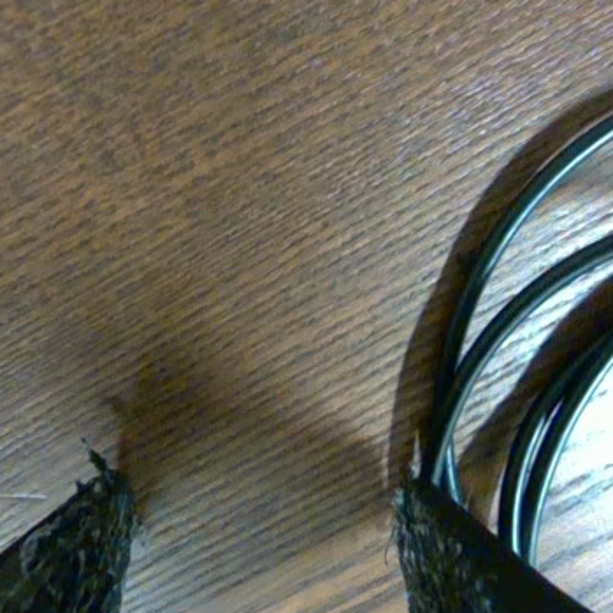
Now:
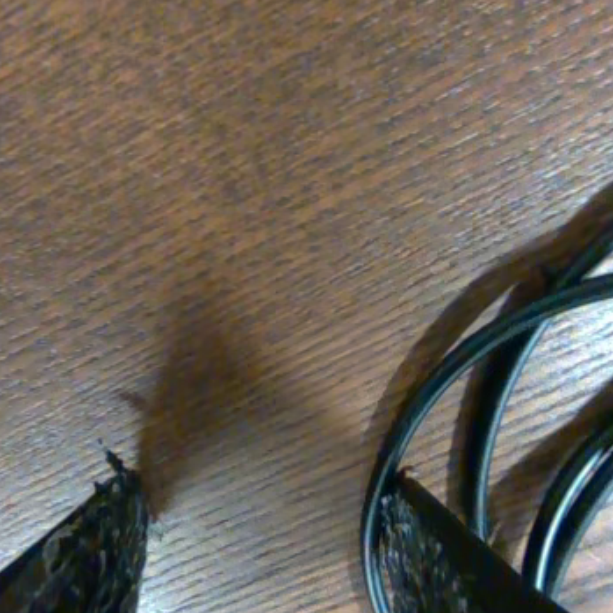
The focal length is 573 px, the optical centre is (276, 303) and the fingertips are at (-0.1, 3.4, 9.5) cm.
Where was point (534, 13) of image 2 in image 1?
out of view
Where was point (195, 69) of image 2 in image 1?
[68, 43]
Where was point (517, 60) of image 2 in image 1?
[367, 35]
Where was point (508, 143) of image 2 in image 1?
[366, 109]
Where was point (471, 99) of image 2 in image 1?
[329, 70]
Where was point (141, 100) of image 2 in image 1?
[16, 73]
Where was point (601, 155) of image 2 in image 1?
[449, 119]
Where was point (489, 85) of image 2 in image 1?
[344, 57]
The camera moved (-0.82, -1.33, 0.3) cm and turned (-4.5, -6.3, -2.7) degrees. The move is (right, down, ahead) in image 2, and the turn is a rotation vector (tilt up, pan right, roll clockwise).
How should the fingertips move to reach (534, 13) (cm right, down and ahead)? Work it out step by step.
In image 1: out of view, so can't triangulate
Depth ≈ 7.7 cm
Right of the camera = (x - centre x) · depth / focal length = (534 - 276) · 7.7 / 573 = 3.5 cm
Down from the camera = (y - centre y) · depth / focal length = (13 - 303) · 7.7 / 573 = -3.9 cm
From the fingertips = (right, down, depth) - fingertips = (3.5, -3.9, 7.7) - (-0.1, 3.4, 9.5) = (3.6, -7.3, -1.8) cm
Between the fingers? no
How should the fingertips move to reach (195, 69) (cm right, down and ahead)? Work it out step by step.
In image 1: (68, 43)
Lens distortion: small
Corrected for the turn = (68, 43) rotated by (4.5, 6.3, 2.7) degrees = (144, -12)
Disparity in y = -12 - 69 = -81 px
Pixels from centre = -12 - 303 = -315 px
Depth = (focal length · move down - pixels from centre · move ahead) / disparity = (573 · (-1.33) - (-315) · 0.3) / (-81) = (-762.09 - (-94.5)) / (-81) = -667.59 / (-81) = 8.2 cm
Right of the camera = (x - centre x) · depth / focal length = (195 - 276) · 8.2 / 573 = -1.2 cm
Down from the camera = (y - centre y) · depth / focal length = (69 - 303) · 8.2 / 573 = -3.3 cm
From the fingertips = (right, down, depth) - fingertips = (-1.2, -3.3, 8.2) - (-0.1, 3.4, 9.5) = (-1.1, -6.7, -1.3) cm
Between the fingers? no
